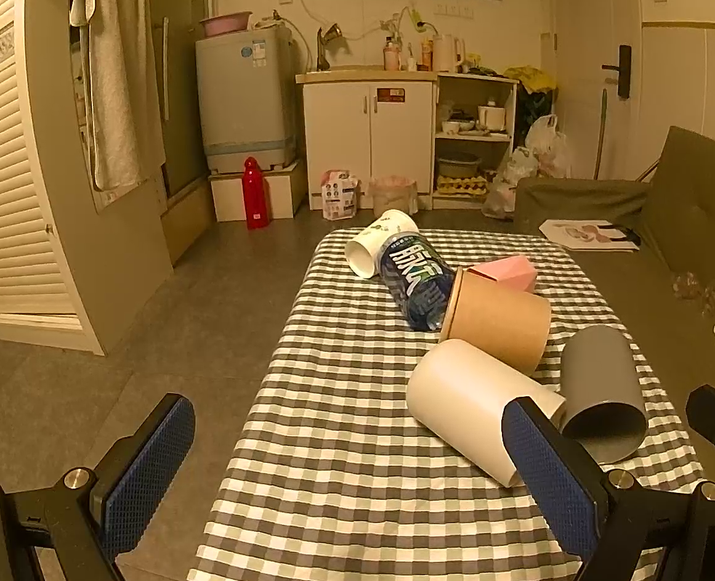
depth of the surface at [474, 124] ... 207.0 centimetres.
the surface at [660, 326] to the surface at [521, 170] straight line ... 149.1 centimetres.
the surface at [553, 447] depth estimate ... 7.8 centimetres.
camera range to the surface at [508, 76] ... 188.5 centimetres.
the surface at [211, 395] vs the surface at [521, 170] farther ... The surface at [521, 170].
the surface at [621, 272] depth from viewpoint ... 89.6 centimetres.
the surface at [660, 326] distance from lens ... 68.3 centimetres.
